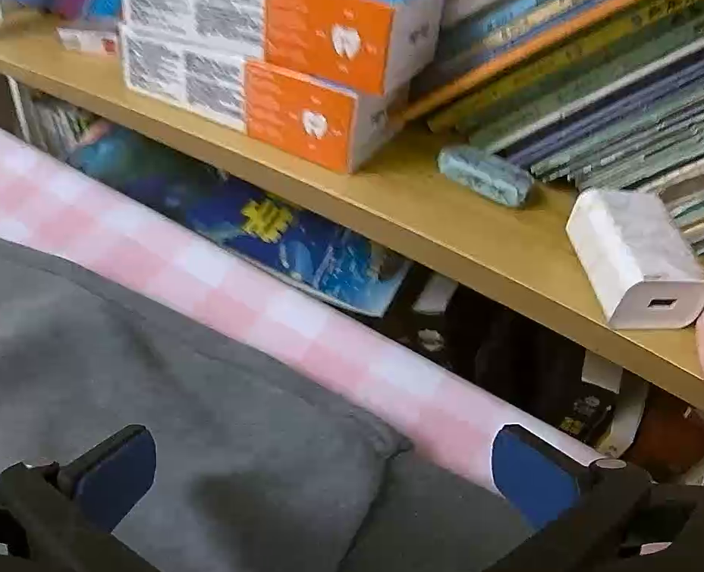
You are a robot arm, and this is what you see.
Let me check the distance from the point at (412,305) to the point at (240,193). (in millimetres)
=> 129
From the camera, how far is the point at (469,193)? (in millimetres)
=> 236
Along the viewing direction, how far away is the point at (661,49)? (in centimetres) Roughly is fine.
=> 18
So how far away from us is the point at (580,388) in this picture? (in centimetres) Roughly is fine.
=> 31
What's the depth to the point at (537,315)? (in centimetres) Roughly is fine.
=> 21
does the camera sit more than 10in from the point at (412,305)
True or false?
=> True.
